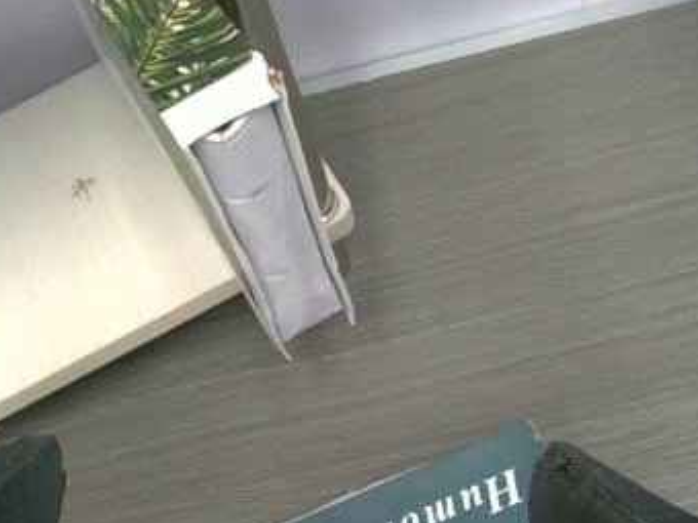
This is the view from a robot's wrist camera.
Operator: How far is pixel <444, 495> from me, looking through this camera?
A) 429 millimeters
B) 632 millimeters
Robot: A) 429 millimeters
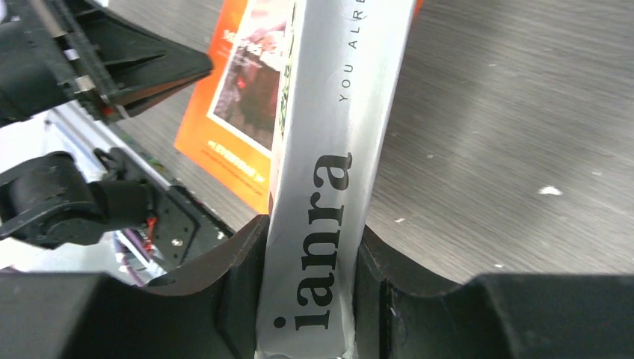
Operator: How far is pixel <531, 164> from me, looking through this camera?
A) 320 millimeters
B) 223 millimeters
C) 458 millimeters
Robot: B) 223 millimeters
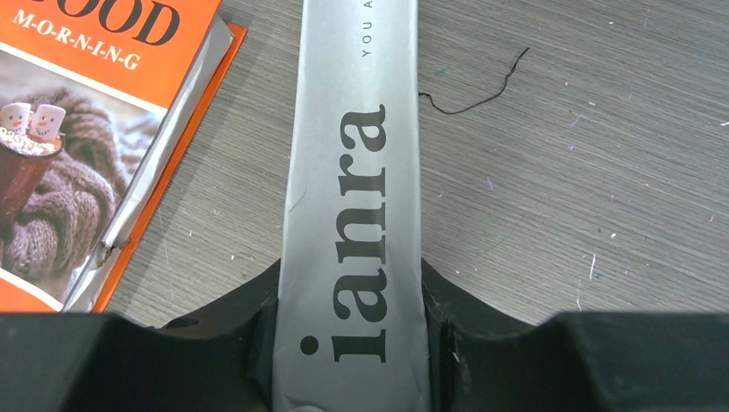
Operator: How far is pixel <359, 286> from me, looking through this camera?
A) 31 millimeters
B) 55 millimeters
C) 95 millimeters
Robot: C) 95 millimeters
